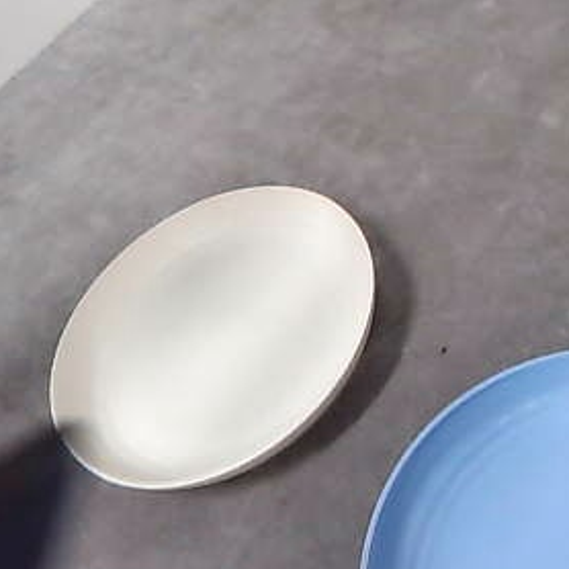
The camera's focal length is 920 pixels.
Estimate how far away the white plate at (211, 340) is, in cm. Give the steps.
Actual size ≈ 19.7 cm
Edge pixels: (87, 465), (342, 211)
Apparent size = √((342 − 87)² + (465 − 211)²) = 360 px
Distance = focal length × actual size ÷ apparent size = 920 × 19.7 ÷ 360 = 50.3 cm
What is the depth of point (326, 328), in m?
0.50
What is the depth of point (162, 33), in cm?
79.2
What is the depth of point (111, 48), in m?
0.81
